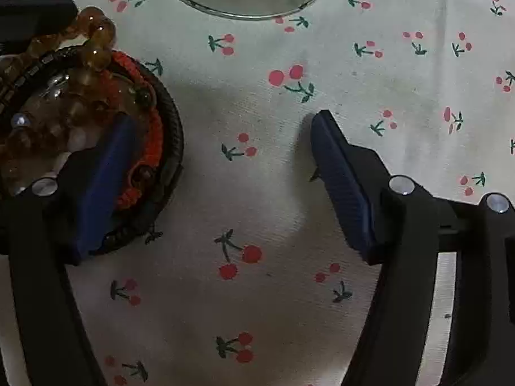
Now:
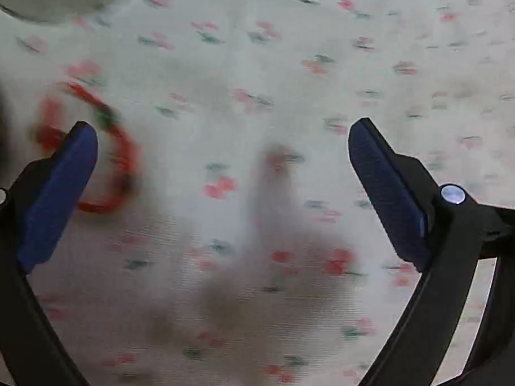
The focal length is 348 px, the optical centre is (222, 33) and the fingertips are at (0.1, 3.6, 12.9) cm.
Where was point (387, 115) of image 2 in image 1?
out of view
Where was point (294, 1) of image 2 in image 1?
[488, 12]
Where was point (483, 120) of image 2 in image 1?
out of view
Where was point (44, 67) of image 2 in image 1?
[241, 73]
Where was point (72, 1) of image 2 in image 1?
out of view
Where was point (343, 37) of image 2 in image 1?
out of view
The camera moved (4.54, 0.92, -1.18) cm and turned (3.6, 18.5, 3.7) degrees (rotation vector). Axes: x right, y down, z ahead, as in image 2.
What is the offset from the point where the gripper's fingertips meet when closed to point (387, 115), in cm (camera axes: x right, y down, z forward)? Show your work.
Same point in image 1: out of view, so can't triangulate
Depth ≈ 17.3 cm
Right of the camera ≈ 9.1 cm
Down from the camera ≈ 4.5 cm
From the fingertips = (right, down, depth) - fingertips = (9.1, 4.5, 17.3) - (0.1, 3.6, 12.9) = (9.0, 0.9, 4.4) cm
Would closing now pinch that exact spot? no
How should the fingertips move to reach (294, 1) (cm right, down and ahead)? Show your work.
Same point in image 1: (488, 12)
Lens distortion: too large to triangulate
Depth ≈ 19.3 cm
Right of the camera = (x - centre x) × depth / focal length = (294 - 222) × 19.3 / 348 = 4.0 cm
Down from the camera = (y - centre y) × depth / focal length = (1 - 33) × 19.3 / 348 = -1.8 cm
From the fingertips = (right, down, depth) - fingertips = (4.0, -1.8, 19.3) - (0.1, 3.6, 12.9) = (3.9, -5.4, 6.4) cm
Would closing now pinch that exact spot? no
